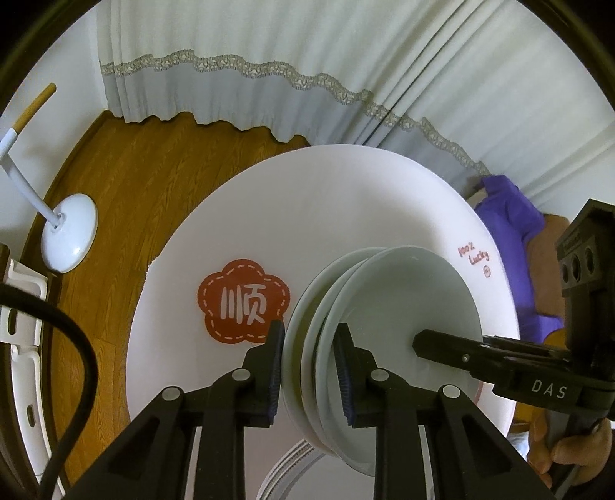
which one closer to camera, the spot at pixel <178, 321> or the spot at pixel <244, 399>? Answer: The spot at pixel <244, 399>.
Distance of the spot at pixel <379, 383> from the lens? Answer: 74 mm.
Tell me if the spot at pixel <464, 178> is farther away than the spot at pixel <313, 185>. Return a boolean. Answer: True
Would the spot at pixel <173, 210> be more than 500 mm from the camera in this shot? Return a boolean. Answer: True
